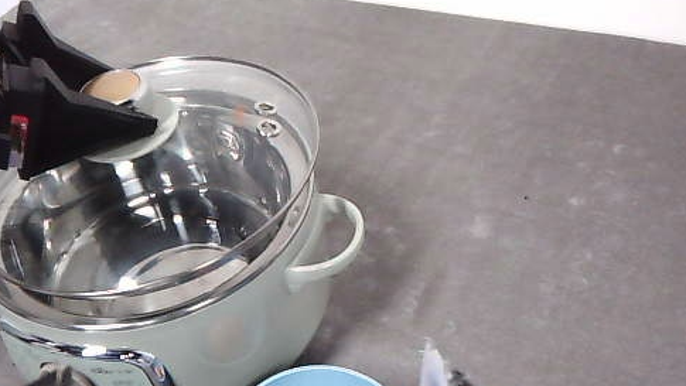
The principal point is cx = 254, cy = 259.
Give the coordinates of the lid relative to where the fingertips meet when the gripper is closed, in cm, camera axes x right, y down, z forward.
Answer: (-8.3, -9.3, 38.5)
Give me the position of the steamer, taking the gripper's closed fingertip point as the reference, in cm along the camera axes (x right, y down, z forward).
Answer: (-2.2, 1.8, 24.6)
